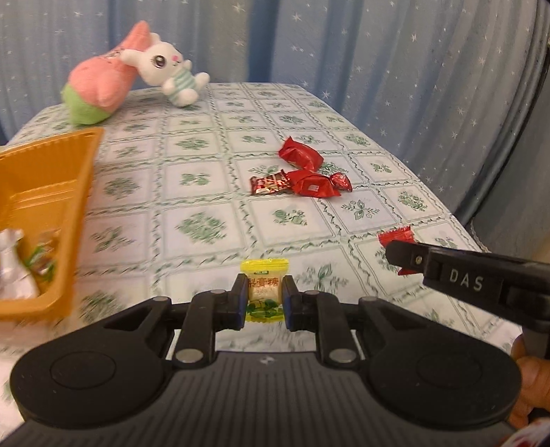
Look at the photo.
Okay, how far behind the spot at (158, 283) does the spot at (269, 69) sit?

517 millimetres

Let me know the depth of the spot at (339, 107).

846 millimetres

Give an estimate of the distance between the spot at (107, 24) and the spot at (74, 183).

696 millimetres

How far does the camera sit from the spot at (107, 24)?

536 millimetres

